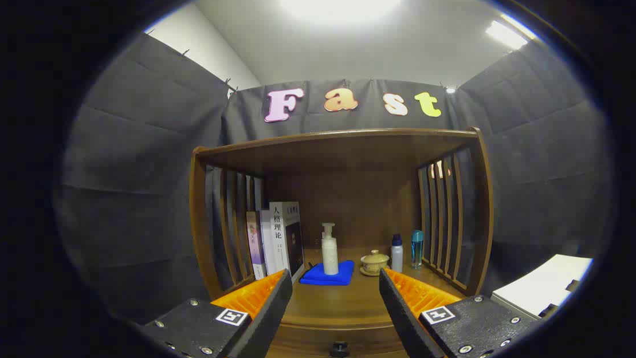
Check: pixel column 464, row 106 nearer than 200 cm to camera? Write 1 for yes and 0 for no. 1
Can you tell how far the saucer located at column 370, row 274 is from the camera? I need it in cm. 45.5 cm
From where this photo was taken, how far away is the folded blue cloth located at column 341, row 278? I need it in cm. 44.2 cm
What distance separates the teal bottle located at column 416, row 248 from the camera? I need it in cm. 47.2 cm
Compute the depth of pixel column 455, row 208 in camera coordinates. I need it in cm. 35.5 cm
